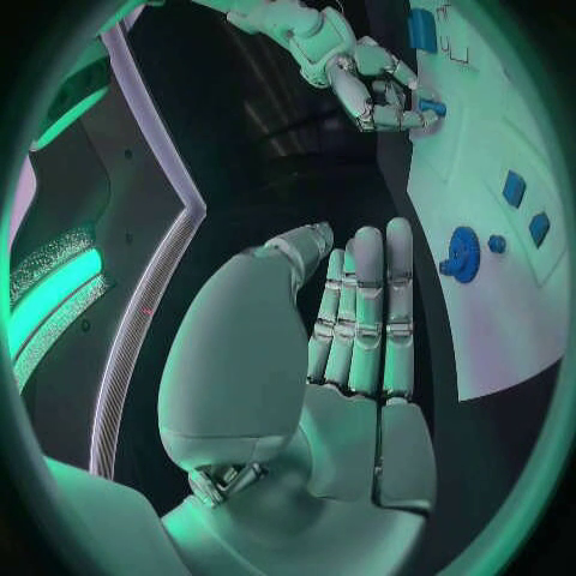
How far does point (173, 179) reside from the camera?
137.6 centimetres

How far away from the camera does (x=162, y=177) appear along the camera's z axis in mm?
1283

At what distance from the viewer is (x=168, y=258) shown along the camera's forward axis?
138.0cm
